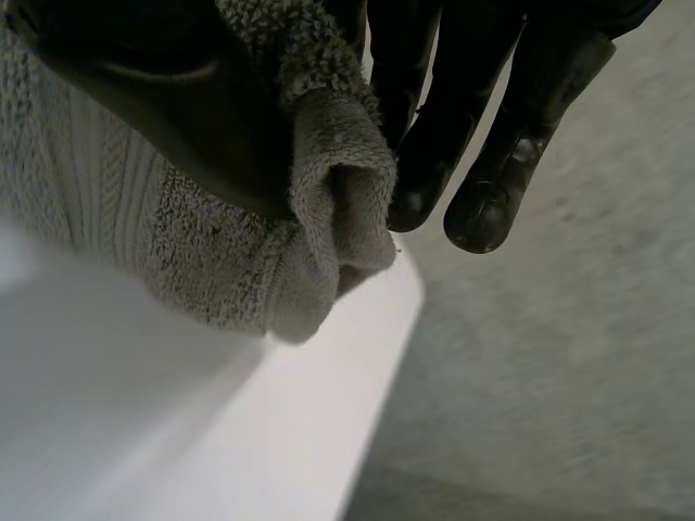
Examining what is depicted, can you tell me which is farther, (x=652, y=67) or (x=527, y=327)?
(x=527, y=327)

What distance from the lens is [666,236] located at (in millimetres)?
508

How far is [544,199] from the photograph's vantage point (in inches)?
21.21

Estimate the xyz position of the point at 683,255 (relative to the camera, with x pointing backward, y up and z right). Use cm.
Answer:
(-50.9, 0.2, 40.8)

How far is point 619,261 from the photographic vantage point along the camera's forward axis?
0.535m

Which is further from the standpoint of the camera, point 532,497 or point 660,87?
point 532,497

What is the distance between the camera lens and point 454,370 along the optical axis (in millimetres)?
666

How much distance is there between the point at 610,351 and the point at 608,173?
0.244 m

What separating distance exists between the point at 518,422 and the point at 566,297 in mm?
222

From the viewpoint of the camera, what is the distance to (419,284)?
0.584 metres

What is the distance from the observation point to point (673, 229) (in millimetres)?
503

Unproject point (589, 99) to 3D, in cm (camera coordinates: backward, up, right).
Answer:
(-48.5, 18.1, 28.1)

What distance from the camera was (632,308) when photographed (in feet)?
1.802

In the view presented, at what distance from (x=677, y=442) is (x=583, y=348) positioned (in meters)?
0.186

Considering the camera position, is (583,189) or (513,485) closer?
(583,189)

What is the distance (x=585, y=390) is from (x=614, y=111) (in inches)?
14.99

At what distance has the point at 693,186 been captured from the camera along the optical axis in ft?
1.579

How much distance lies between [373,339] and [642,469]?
19.86 inches

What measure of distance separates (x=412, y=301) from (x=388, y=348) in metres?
0.106

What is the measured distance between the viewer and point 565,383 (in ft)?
2.014

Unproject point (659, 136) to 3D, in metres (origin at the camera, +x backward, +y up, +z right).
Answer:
(-0.475, 0.136, 0.355)
